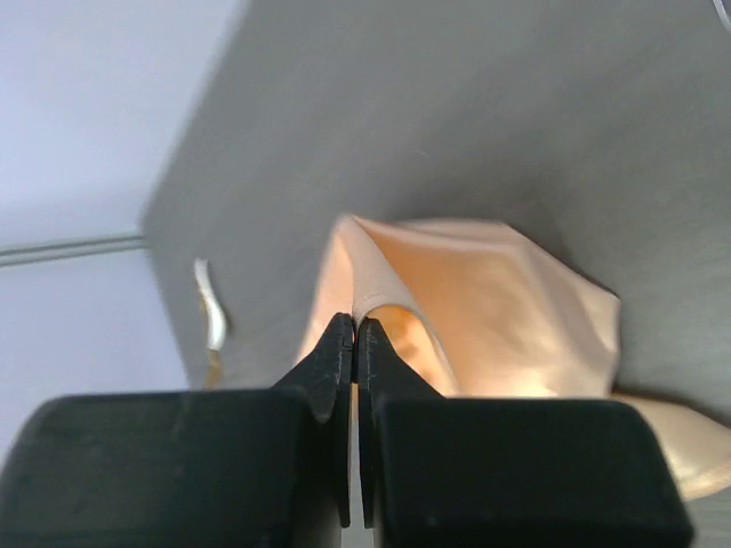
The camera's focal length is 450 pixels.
Q1. What distance separates the point at x=699, y=129 from the camera?
1. 214 millimeters 2. 466 millimeters
A1. 1.

Q2. Please tell me the depth of the point at x=61, y=372 as seen from the camera.
1. 351 millimeters 2. 1657 millimeters 3. 763 millimeters 4. 162 millimeters
A2. 3.

Q3. In this image, which is closer: the point at x=695, y=460 or the point at x=458, y=139?
1. the point at x=695, y=460 2. the point at x=458, y=139
A3. 1.

Q4. So how far away from us is the point at x=611, y=319 in this picture?
1. 139 millimeters 2. 470 millimeters 3. 256 millimeters 4. 865 millimeters
A4. 3.

Q5. Give an estimate of the distance between the point at x=495, y=148 and the point at x=695, y=460.
1. 212 millimeters 2. 379 millimeters
A5. 1.

